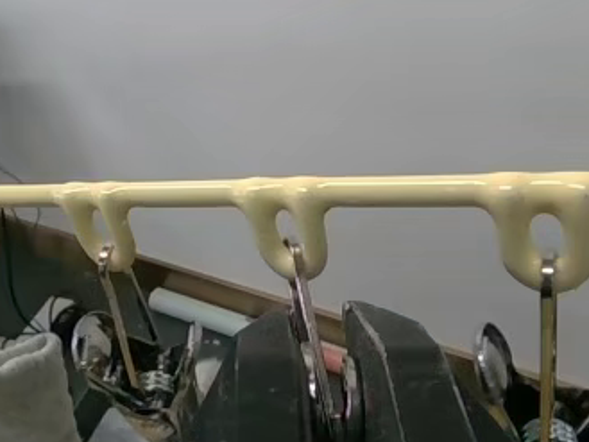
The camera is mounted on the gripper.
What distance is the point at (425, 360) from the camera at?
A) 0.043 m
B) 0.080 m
B
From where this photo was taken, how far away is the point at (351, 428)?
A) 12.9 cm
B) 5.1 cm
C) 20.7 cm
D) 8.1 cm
D
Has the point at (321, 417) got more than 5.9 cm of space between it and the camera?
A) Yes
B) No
A
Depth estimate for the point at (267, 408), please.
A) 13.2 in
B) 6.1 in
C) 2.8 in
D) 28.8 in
C
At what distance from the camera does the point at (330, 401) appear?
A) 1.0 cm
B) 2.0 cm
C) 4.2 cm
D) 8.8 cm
D
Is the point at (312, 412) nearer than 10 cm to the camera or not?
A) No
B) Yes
B
